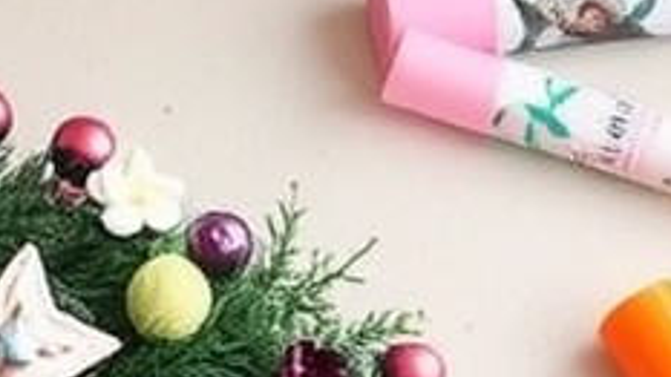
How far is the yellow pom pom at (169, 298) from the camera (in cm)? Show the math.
Endpoints: (169, 253), (169, 344)
Actual size ≈ 2.2 cm
Size in the image = 344 - 253 = 91 px
Focal length ≈ 2900 px
Distance = focal length · actual size / size in the image = 2900 · 2.2 / 91 = 70.1 cm
